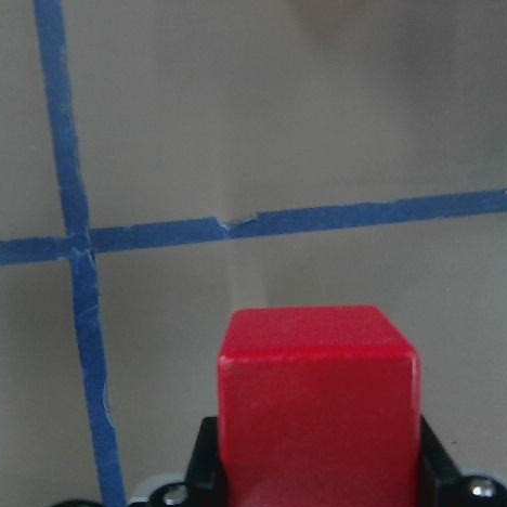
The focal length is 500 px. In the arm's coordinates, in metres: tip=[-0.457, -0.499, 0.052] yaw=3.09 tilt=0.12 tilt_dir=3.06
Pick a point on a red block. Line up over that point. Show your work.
Red block: pixel (319, 412)
Going straight down, the gripper lands at: (310, 442)
Gap right in the picture ≈ -0.003 m
Gap up in the picture ≈ 0.024 m
Picture right, in the arm's axes = (cos(yaw), sin(yaw)) = (cos(3.09), sin(3.09)) = (-0.999, 0.052)
Picture up, in the arm's axes = (-sin(yaw), cos(yaw)) = (-0.052, -0.999)
Move = gap right * picture right + gap up * picture up = -0.003 * (-0.999, 0.052) + 0.024 * (-0.052, -0.999) = (0.002, -0.024) m
New position = tip + move = (-0.457, -0.499) + (0.002, -0.024) = (-0.455, -0.523) m
Distance to move = sqrt(0.002^2 + (-0.024)^2) = 0.024 m
Lined up before the move (within 0.02 m)? 0.024 >= 0.02, so no
